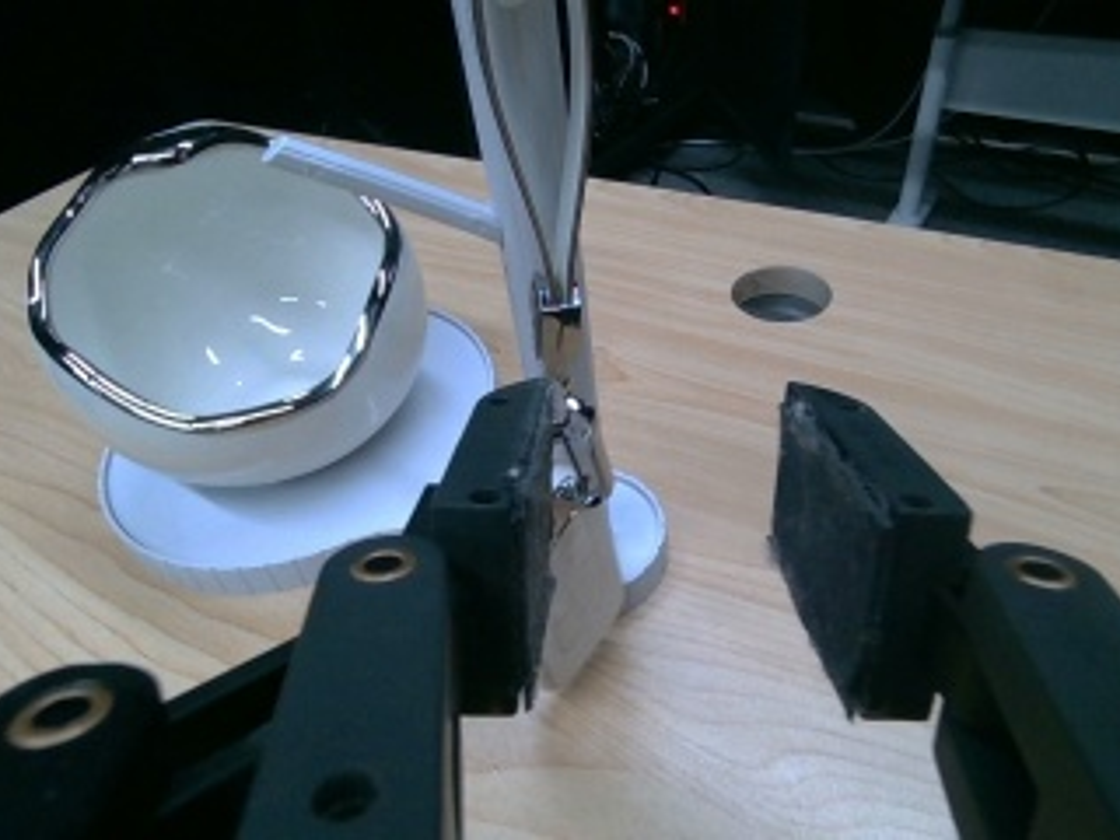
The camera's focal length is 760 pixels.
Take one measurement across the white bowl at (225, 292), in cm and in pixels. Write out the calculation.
Actual size ≈ 13.2 cm
Edges: (61, 222), (393, 409)
Apparent size = sqrt((393 - 61)^2 + (409 - 222)^2) = 381 px
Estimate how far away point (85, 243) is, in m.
0.270
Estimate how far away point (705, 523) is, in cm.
28.1
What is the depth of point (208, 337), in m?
0.312
